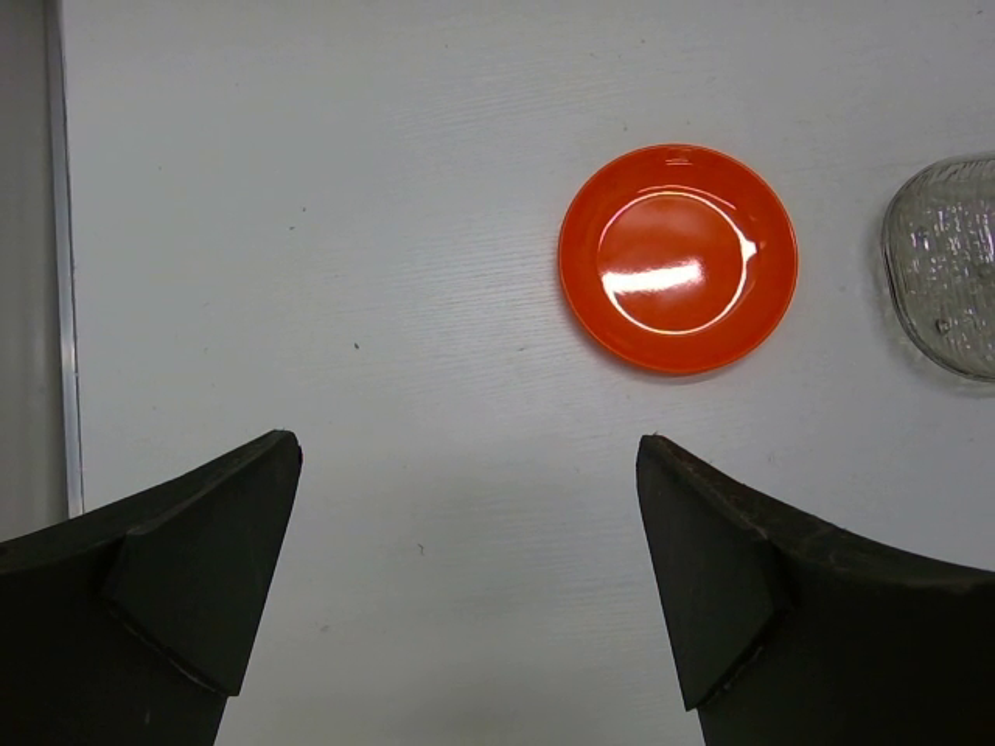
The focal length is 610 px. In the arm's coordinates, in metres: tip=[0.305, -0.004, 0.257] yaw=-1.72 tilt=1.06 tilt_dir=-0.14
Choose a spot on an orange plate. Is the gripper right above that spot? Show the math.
Orange plate: pixel (678, 252)
Where the gripper would land: (491, 470)
Offset right in the picture ≈ 0.122 m
Offset up in the picture ≈ 0.141 m
Picture right, in the arm's axes = (cos(yaw), sin(yaw)) = (cos(-1.72), sin(-1.72)) = (-0.149, -0.989)
Picture up, in the arm's axes = (-sin(yaw), cos(yaw)) = (0.989, -0.149)
Move = offset right × picture right + offset up × picture up = 0.122 × (-0.149, -0.989) + 0.141 × (0.989, -0.149) = (0.121, -0.142) m
Target = tip + move = (0.305, -0.004) + (0.121, -0.142) = (0.426, -0.146) m
Distance to move = √(0.121² + (-0.142)²) = 0.187 m
Lined up (within 0.02 m)? 0.187 ≥ 0.02, so no
